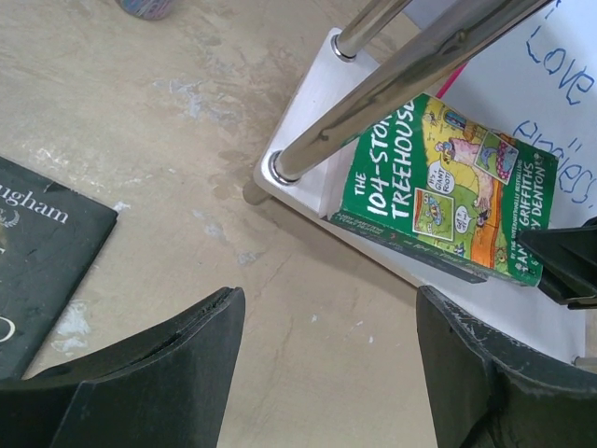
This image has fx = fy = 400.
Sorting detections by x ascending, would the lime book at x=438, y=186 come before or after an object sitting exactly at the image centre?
after
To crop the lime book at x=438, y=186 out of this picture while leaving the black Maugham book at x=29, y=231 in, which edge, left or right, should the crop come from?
right
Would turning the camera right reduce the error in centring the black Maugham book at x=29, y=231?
no
